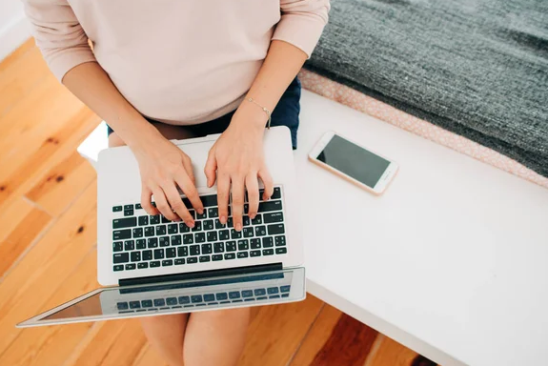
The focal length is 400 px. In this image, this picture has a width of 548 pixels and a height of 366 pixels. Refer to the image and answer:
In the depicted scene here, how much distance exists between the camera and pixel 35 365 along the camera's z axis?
1025mm

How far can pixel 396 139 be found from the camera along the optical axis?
89 cm

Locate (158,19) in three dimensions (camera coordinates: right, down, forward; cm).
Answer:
(-17, -24, 59)

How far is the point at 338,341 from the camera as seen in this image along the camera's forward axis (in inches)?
40.8

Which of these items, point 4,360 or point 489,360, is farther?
point 4,360

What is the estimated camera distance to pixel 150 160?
0.68 meters

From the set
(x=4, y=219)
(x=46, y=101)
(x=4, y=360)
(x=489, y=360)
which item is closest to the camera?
(x=489, y=360)

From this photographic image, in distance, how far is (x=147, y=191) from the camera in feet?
2.19

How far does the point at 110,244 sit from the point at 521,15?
1.04m

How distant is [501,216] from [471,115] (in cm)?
21

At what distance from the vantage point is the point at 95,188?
127cm

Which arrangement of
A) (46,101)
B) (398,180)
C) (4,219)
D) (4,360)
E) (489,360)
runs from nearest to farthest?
(489,360)
(398,180)
(4,360)
(4,219)
(46,101)

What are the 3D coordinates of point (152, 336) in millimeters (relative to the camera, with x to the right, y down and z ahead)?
(-240, 305, 791)

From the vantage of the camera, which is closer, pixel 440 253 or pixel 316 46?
pixel 440 253

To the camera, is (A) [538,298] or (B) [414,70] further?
(B) [414,70]

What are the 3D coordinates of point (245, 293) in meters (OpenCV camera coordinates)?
(-0.04, 0.17, 0.61)

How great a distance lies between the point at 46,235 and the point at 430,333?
3.57 feet

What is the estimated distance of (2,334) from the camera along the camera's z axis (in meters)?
1.07

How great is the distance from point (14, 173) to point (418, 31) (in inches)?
50.8

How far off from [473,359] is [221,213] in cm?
48

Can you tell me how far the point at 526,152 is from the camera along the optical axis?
0.81 m

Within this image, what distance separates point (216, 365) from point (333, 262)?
290 millimetres

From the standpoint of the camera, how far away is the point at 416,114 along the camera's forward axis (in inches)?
34.5
